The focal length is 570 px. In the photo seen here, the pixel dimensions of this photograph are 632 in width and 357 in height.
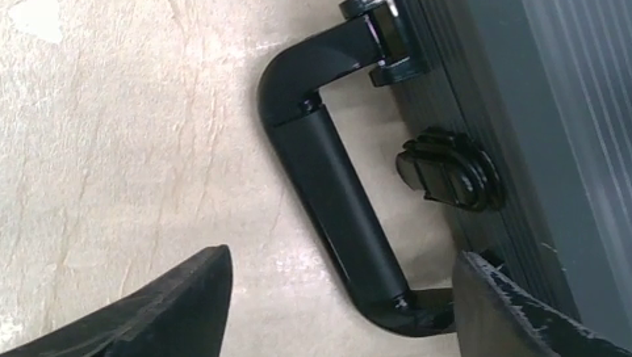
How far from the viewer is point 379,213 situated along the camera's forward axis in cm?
26.0

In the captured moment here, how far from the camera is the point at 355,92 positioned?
0.248 metres

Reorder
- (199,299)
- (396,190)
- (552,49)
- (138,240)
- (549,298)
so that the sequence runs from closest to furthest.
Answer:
(199,299)
(552,49)
(549,298)
(138,240)
(396,190)

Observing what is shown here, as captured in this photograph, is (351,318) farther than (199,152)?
Yes

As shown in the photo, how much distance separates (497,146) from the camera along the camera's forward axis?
188 mm

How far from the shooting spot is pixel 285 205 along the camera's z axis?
24.8 cm

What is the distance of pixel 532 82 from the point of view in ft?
0.545

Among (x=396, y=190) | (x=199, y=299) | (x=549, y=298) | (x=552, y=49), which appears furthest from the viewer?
(x=396, y=190)

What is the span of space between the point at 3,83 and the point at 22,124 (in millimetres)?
16

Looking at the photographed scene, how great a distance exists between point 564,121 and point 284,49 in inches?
4.69

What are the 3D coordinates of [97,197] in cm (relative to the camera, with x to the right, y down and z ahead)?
(-8.3, 0.7, 22.6)

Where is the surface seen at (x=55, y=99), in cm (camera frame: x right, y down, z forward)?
(-9.5, -2.9, 21.7)

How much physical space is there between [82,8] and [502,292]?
184 mm

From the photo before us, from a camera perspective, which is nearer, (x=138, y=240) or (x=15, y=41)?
(x=15, y=41)

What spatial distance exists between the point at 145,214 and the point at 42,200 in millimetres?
36

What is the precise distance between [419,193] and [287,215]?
0.209 ft

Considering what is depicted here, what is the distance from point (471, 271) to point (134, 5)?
165 millimetres

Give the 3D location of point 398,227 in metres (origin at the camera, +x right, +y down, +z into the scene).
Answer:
(0.039, 0.023, 0.264)

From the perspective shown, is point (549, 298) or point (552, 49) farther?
point (549, 298)

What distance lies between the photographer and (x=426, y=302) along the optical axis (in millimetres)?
248

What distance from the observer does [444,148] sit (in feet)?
0.682

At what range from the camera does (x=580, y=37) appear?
16.6 cm

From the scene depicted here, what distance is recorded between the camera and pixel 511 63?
16.6 cm
